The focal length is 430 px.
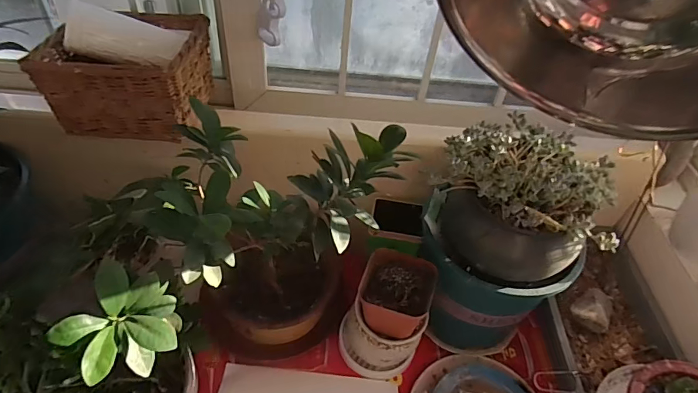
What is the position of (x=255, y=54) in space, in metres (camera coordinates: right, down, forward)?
(-0.159, -0.240, 0.733)

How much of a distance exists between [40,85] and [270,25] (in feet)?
1.070

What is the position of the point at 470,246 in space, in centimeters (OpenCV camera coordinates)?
(16.1, 6.6, 57.5)

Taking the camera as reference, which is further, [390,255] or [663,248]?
[663,248]

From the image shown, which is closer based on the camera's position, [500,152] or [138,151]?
[500,152]

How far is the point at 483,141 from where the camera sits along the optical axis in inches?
22.42

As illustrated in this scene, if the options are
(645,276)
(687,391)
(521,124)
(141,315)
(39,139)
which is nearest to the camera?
(141,315)

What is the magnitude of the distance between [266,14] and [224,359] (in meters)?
0.575

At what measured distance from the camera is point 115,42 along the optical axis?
62.9cm

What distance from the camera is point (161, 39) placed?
2.141 ft

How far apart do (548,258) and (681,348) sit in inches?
14.64

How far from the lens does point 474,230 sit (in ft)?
1.841

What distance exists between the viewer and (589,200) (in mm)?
516

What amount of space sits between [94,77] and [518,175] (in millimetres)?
566

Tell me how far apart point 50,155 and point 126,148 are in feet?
0.379

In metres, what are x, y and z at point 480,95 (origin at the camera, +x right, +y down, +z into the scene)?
(0.247, -0.191, 0.814)

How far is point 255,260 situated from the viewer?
670mm

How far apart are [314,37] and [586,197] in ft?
1.741

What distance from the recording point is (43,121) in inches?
27.44

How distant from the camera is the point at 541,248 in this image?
1.734ft

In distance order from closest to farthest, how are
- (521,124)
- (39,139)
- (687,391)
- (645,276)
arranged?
1. (687,391)
2. (521,124)
3. (39,139)
4. (645,276)

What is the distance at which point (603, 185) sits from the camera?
548mm

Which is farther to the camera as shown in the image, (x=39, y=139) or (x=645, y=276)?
(x=645, y=276)
